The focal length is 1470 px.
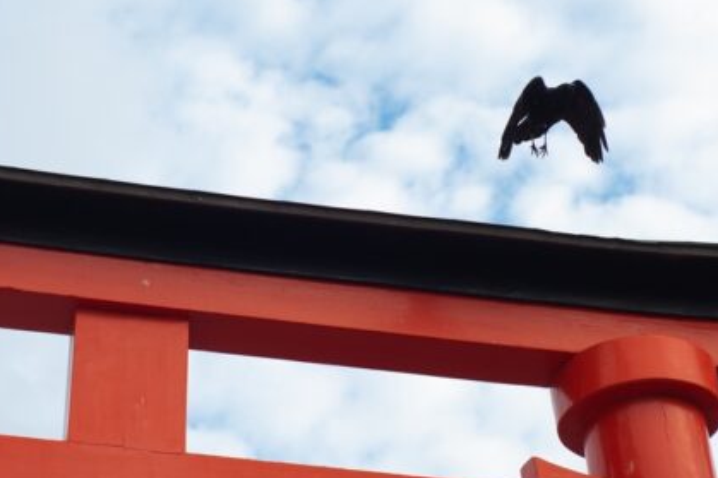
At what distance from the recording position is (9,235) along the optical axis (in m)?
4.93

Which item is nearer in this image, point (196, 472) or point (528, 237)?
point (196, 472)

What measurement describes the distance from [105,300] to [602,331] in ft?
5.89

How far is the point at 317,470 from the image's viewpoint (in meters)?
4.63

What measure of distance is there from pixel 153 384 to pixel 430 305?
108 cm

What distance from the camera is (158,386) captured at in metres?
4.73

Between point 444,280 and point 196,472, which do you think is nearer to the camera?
point 196,472

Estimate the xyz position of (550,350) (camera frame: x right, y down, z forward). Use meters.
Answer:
(0.68, 0.39, 5.27)

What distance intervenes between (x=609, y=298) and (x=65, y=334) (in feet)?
6.46

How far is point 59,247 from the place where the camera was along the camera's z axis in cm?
496

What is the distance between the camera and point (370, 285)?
206 inches

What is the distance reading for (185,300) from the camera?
497cm

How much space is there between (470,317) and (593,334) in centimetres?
46

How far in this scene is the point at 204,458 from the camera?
4.55 meters

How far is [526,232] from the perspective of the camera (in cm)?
533

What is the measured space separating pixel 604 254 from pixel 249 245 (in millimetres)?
1305

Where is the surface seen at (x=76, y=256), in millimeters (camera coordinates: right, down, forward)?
(-961, 59, 4974)

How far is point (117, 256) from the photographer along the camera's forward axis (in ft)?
16.4

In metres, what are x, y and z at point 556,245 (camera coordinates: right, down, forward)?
(0.71, 0.02, 5.35)

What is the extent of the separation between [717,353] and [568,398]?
0.62 metres

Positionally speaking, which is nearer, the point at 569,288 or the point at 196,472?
the point at 196,472
